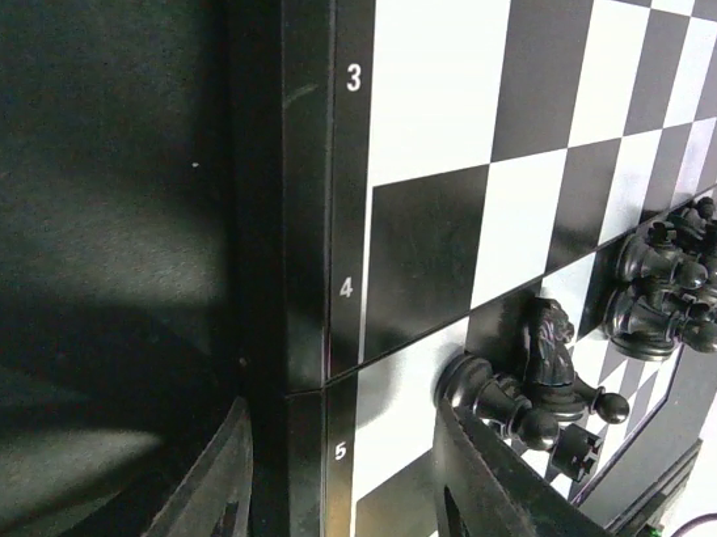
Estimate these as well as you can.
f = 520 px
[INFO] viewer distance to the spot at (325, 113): 6.8 centimetres
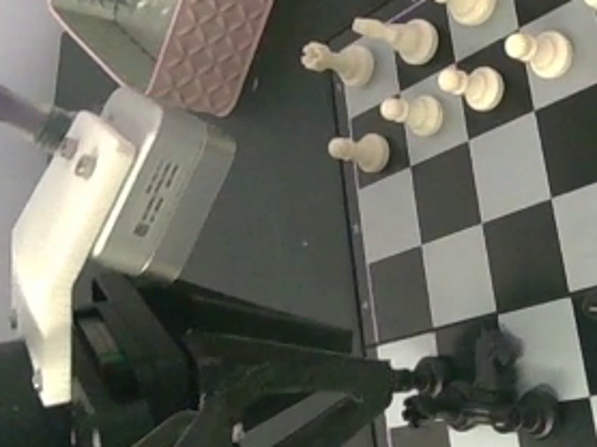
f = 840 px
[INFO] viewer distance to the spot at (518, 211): 28.2 centimetres
